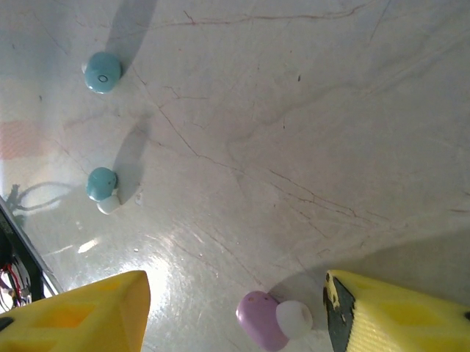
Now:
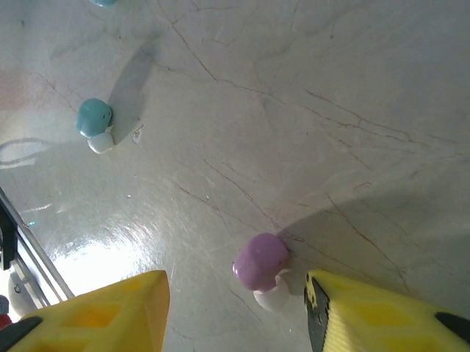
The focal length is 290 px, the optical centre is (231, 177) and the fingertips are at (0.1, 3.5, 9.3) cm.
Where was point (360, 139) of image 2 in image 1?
[316, 212]
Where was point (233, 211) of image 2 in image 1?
[223, 268]
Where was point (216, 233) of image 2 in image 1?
[211, 286]
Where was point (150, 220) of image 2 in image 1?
[155, 272]
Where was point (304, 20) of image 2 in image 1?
[261, 113]
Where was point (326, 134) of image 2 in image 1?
[289, 206]
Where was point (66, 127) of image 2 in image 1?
[80, 186]
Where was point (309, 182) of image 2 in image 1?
[281, 246]
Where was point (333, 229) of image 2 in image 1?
[304, 288]
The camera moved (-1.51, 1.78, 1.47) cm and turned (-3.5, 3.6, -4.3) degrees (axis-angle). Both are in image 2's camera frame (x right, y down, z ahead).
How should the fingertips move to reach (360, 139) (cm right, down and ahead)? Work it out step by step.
In image 1: (316, 212)
Lens distortion: small
With the camera's turn undone = (316, 212) rotated by (3.5, -3.6, 4.3) degrees = (294, 199)
Parallax in x = 294 - 360 = -66 px
Pixels from centre = 294 - 231 = 63 px
Depth = (focal length * move right - pixels from centre * move ahead) / parallax = (290 * (-1.51) - 63 * 1.47) / (-66) = (-437.9 - 92.61) / (-66) = -530.51 / (-66) = 8.0 cm
Right of the camera = (x - centre x) * depth / focal length = (360 - 231) * 8.0 / 290 = 3.6 cm
Down from the camera = (y - centre y) * depth / focal length = (139 - 177) * 8.0 / 290 = -1.0 cm
Offset = (right, down, depth) - fingertips = (3.6, -1.0, 8.0) - (0.1, 3.5, 9.3) = (3.5, -4.5, -1.3) cm
Would closing now pinch that exact spot? no
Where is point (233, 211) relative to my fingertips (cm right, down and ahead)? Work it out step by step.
In image 1: (223, 268)
Lens distortion: small
With the camera's turn undone = (223, 268) rotated by (3.5, -3.6, 4.3) degrees = (199, 248)
Parallax in y = 248 - 211 = 37 px
Pixels from centre = 248 - 177 = 71 px
Depth = (focal length * move down - pixels from centre * move ahead) / parallax = (290 * 1.78 - 71 * 1.47) / 37 = (516.2 - 104.37) / 37 = 411.83 / 37 = 11.1 cm
Right of the camera = (x - centre x) * depth / focal length = (233 - 231) * 11.1 / 290 = 0.1 cm
Down from the camera = (y - centre y) * depth / focal length = (211 - 177) * 11.1 / 290 = 1.3 cm
Offset = (right, down, depth) - fingertips = (0.1, 1.3, 11.1) - (0.1, 3.5, 9.3) = (0.0, -2.2, 1.8) cm
Would closing now pinch that exact spot? no
